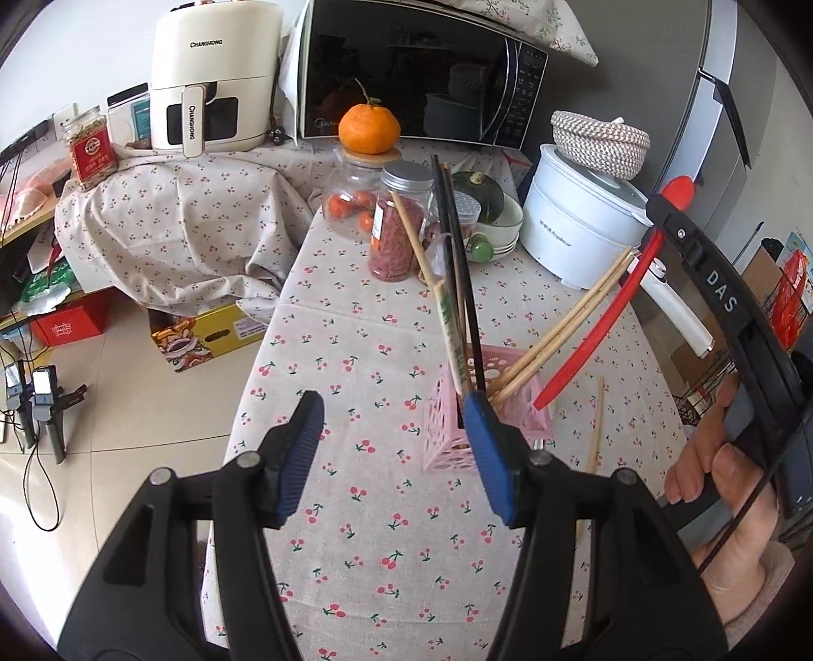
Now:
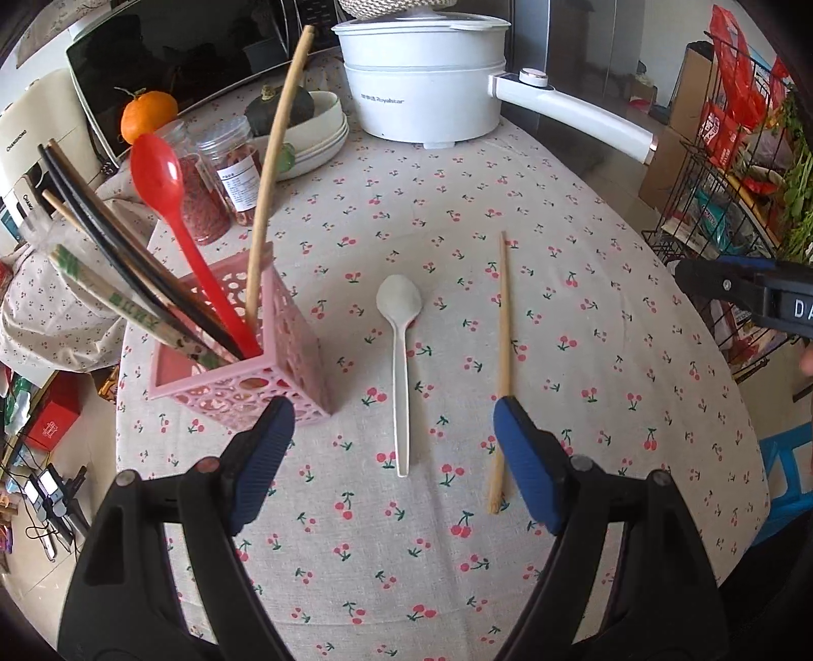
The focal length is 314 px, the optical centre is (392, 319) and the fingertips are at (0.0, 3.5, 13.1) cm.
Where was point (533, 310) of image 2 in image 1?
[609, 436]
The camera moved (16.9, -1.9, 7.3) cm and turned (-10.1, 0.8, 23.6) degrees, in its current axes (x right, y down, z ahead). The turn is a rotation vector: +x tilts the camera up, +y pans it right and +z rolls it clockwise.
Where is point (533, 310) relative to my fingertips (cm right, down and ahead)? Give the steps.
In image 1: (609, 436)
Lens distortion: too large to triangulate
Estimated depth: about 23.2 cm
Right of the camera: about 11.2 cm
Down from the camera: about -0.8 cm
Offset = (right, down, depth) - fingertips = (11.2, -0.8, 23.2) - (0.0, 3.5, 13.1) = (11.2, -4.3, 10.1) cm
Between the fingers? no
